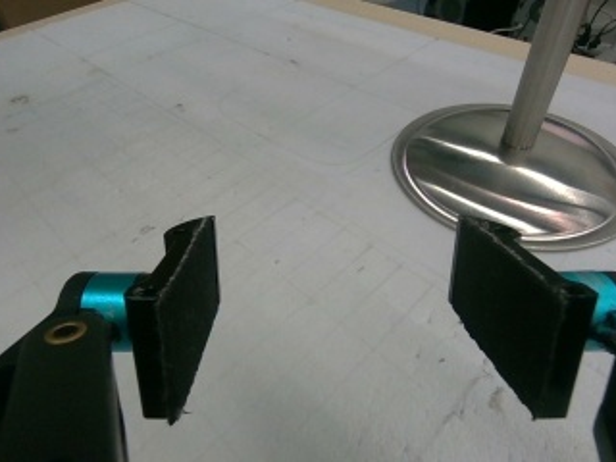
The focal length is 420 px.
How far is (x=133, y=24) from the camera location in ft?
1.599

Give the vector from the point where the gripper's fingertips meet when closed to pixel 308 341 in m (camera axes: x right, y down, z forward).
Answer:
(-0.004, 0.044, 0.080)

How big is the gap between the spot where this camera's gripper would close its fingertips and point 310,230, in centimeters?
13.0

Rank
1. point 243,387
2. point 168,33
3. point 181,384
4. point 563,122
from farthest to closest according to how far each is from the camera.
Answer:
point 168,33
point 563,122
point 243,387
point 181,384

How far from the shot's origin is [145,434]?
166 millimetres

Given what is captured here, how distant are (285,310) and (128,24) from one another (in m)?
0.452

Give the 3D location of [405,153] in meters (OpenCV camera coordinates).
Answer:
(0.064, -0.052, 0.281)

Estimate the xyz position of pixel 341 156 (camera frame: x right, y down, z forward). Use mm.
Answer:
(23, -51, 289)

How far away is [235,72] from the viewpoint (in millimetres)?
388

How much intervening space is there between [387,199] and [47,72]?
371 millimetres

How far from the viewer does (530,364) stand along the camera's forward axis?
0.256 feet

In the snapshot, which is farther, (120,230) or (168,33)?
(168,33)

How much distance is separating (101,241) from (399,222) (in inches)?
6.88

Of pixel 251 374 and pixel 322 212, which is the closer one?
pixel 251 374

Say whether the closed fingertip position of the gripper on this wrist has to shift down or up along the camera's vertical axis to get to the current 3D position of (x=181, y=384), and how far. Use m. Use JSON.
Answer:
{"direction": "down", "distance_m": 0.022}

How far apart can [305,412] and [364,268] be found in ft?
0.263

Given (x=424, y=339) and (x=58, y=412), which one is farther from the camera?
(x=424, y=339)

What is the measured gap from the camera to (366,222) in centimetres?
24.4

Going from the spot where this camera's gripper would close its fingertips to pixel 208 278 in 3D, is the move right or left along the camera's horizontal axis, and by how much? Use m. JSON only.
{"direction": "left", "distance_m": 0.028}

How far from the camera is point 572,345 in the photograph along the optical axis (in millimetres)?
71

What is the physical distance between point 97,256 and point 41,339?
0.623 ft

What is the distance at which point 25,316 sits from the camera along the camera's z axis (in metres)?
0.207

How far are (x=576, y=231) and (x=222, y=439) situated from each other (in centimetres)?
20.3

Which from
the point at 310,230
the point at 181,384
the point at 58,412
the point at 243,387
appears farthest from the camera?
the point at 310,230

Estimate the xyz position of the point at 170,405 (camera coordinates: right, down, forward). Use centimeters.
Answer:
(-2.4, 3.0, 7.2)

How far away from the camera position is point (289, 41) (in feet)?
1.413

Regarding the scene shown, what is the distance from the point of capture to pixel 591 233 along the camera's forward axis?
22.6 cm
